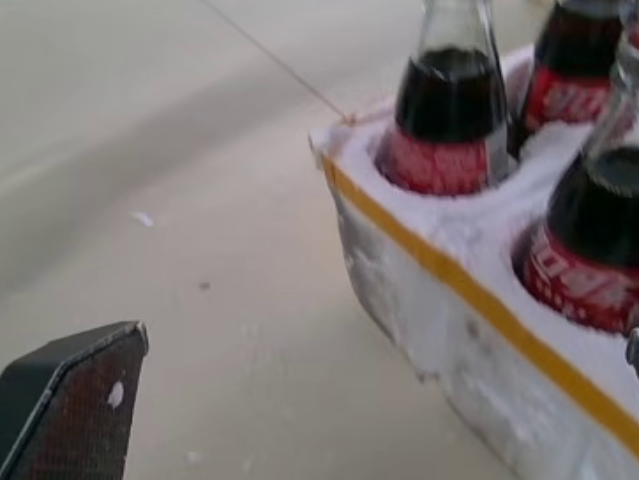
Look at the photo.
Query: In this picture, how far from the camera is the spot at pixel (166,161)? Reply in plain English.
Result: Along the camera's viewing axis, the spot at pixel (166,161) is 50.0 centimeters out.
Query: If I'm looking through this camera, how far away is the spot at pixel (66,187)? Reply in plain English.
Result: The camera is separated from the spot at pixel (66,187) by 48.6 centimeters.
Query: Is it the spot at pixel (518,330) or the spot at pixel (67,219) that's closer to the camera? Reply in plain English.
Result: Between the spot at pixel (518,330) and the spot at pixel (67,219), the one closer to the camera is the spot at pixel (518,330).
Query: Is the spot at pixel (186,290) or is the spot at pixel (526,163) the farther one from the camera? Reply in plain English.
Result: Between the spot at pixel (186,290) and the spot at pixel (526,163), the object deeper in the scene is the spot at pixel (186,290).
Query: the depth at the spot at pixel (608,203)? Reply in plain English.
Result: The spot at pixel (608,203) lies at roughly 22.7 centimeters from the camera.
Query: I'd like to know the distance between the spot at pixel (66,187) and the spot at pixel (608,203). Reply in plain English.
Result: The spot at pixel (66,187) and the spot at pixel (608,203) are 37.4 centimeters apart.
